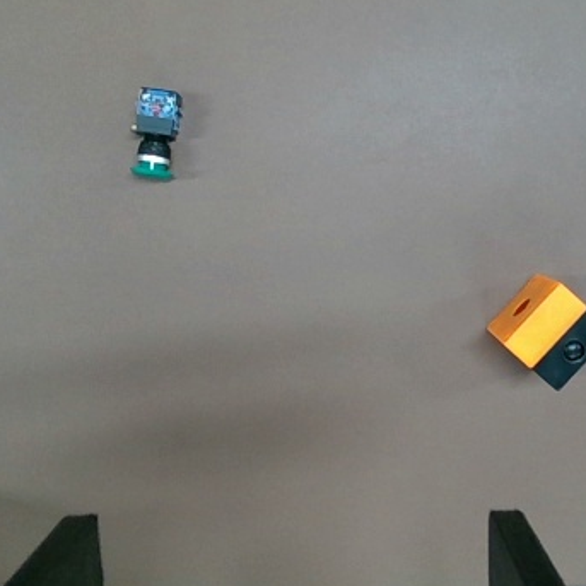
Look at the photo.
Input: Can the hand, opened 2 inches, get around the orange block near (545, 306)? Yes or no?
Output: No
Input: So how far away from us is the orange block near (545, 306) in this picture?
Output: 22.1 inches
